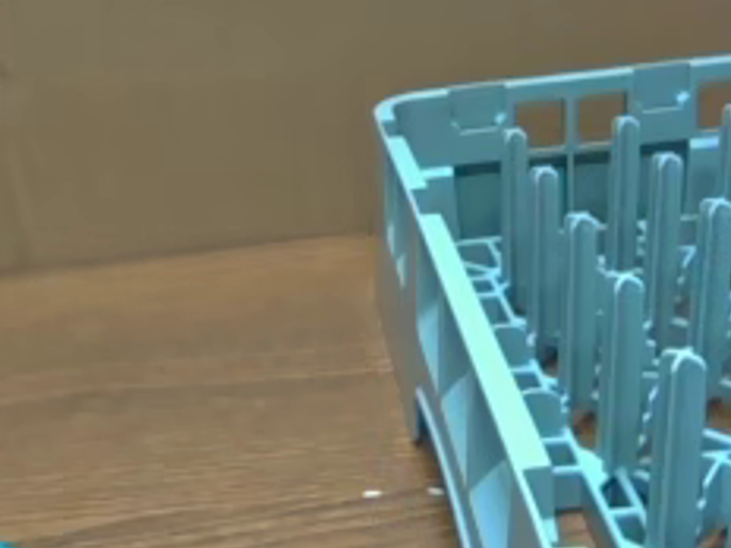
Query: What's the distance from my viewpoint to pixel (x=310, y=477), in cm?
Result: I'd estimate 41.8 centimetres.
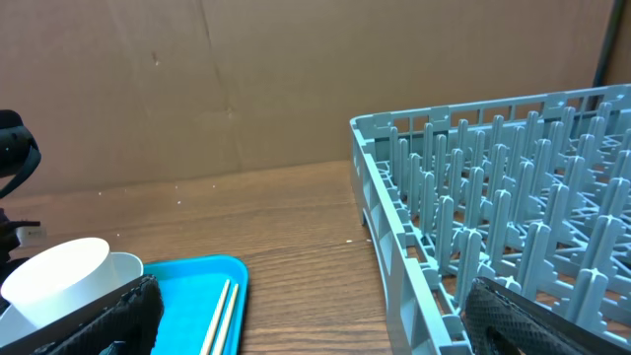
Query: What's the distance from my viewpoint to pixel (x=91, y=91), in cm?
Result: I'd estimate 56.0 centimetres.
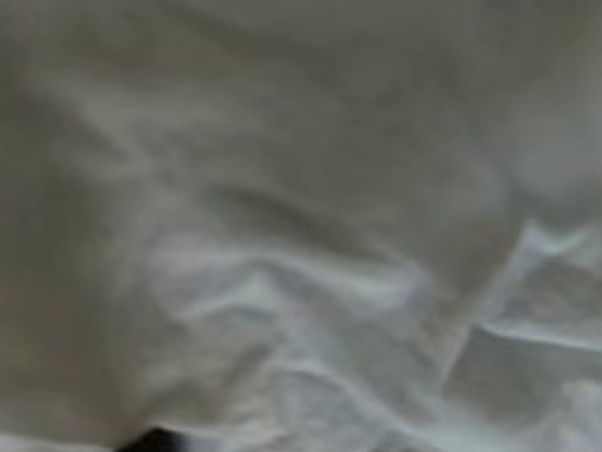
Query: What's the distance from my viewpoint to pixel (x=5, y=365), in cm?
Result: I'd estimate 9.2 centimetres.
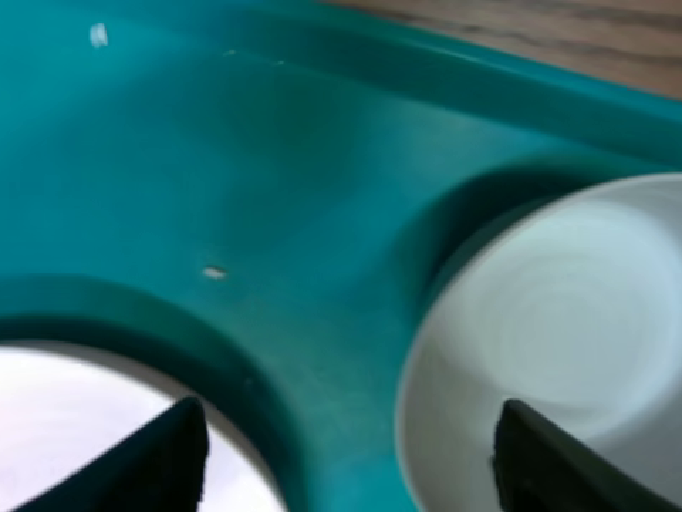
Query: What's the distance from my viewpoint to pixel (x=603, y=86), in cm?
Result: I'd estimate 13.6 centimetres.
